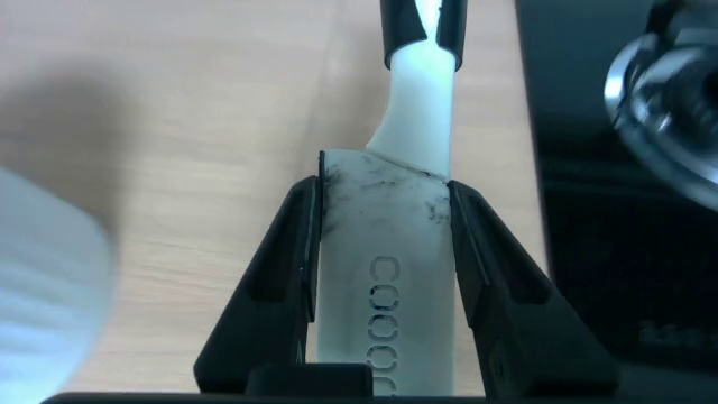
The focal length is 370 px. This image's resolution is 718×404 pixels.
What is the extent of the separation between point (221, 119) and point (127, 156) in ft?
0.28

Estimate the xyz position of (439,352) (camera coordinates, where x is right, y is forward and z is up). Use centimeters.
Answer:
(2.5, 11.1, -4.6)

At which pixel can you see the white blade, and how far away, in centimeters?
(386, 269), 11.4 centimeters

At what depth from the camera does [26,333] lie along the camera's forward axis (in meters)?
0.20

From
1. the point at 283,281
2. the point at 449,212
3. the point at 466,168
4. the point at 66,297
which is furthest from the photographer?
the point at 466,168

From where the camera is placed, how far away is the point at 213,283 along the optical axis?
0.26m

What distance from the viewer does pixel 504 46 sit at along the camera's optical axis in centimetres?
39.3

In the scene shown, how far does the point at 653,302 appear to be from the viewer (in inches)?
9.95

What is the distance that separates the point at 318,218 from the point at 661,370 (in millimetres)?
257

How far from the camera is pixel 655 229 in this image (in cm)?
28.1

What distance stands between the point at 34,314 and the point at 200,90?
233 millimetres

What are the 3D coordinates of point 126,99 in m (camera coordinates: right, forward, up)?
(-0.219, 0.354, 0.097)

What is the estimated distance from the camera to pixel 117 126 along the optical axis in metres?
0.34

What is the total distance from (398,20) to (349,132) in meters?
0.20

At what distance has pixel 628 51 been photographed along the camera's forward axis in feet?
1.23

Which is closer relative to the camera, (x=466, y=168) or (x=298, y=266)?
(x=298, y=266)

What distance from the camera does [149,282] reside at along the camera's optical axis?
0.860ft

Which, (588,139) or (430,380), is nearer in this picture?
(430,380)
